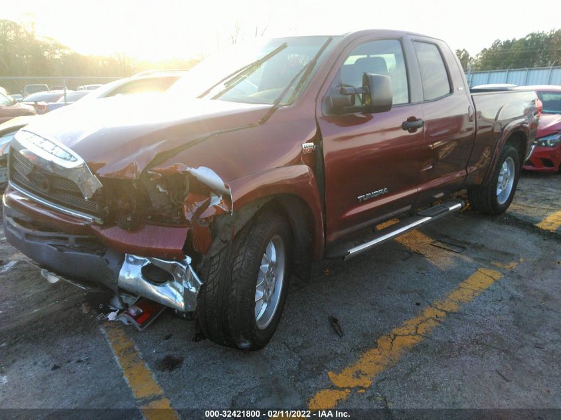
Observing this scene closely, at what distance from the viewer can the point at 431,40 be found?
4363 millimetres

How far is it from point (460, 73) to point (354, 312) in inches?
114

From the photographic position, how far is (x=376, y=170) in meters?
3.40

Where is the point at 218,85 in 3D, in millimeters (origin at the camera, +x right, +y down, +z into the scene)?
(-484, -967, 3428)

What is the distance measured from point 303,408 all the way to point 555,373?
1.60m

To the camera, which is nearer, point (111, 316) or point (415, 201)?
point (111, 316)

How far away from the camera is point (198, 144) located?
2.40 meters

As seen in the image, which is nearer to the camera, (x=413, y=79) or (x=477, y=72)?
(x=413, y=79)

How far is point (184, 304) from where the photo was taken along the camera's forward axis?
235 cm

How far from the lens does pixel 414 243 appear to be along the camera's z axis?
4.86 m

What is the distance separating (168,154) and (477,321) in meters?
2.53

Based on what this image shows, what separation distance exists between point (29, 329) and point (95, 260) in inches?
44.4

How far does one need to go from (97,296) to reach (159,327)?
1.62 feet

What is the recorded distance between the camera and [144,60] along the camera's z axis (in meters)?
30.8

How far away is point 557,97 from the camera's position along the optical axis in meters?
8.95

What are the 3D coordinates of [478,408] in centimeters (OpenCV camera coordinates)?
(108, 109, 242)

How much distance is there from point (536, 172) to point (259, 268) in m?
7.97

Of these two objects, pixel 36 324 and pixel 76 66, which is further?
pixel 76 66

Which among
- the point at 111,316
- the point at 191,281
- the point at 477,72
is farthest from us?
the point at 477,72

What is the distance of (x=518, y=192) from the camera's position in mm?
7078

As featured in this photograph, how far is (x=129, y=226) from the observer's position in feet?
7.53

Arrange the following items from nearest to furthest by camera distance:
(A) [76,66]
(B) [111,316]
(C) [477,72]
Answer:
(B) [111,316], (C) [477,72], (A) [76,66]

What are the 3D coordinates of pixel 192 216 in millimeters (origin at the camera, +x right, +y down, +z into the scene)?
(-442, 33, 2215)
